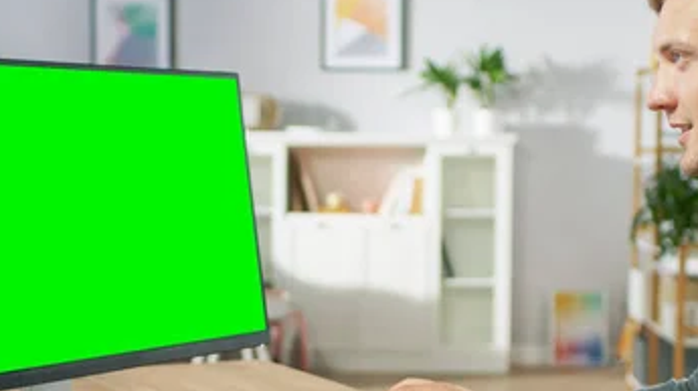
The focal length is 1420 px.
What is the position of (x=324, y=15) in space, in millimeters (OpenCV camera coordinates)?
(-131, -971, 7678)

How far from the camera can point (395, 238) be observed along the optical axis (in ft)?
23.4

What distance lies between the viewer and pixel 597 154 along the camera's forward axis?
760 cm

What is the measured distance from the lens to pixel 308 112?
25.2 feet

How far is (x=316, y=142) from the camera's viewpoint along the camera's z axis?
7.20 m

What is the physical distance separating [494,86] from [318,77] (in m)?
0.95

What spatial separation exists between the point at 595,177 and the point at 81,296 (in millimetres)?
6233

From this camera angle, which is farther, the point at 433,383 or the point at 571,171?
the point at 571,171

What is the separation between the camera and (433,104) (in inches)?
301

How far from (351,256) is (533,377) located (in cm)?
110

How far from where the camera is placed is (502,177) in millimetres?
7101

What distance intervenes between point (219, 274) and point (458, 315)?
556 cm

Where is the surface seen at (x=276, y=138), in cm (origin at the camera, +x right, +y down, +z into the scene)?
(-37, -29, 721)

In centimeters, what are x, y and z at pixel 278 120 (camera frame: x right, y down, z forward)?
(-37, -39, 749)

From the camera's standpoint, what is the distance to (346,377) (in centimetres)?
704

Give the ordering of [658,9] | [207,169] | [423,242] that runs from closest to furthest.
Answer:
[658,9] < [207,169] < [423,242]

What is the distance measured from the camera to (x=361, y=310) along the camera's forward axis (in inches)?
282

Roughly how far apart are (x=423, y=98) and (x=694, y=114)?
6.29m

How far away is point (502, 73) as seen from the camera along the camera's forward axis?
24.0 feet

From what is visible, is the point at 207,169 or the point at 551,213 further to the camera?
the point at 551,213

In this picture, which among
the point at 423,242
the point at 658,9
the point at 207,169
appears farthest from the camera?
the point at 423,242

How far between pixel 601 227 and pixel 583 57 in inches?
36.2

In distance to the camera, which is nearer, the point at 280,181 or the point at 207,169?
the point at 207,169
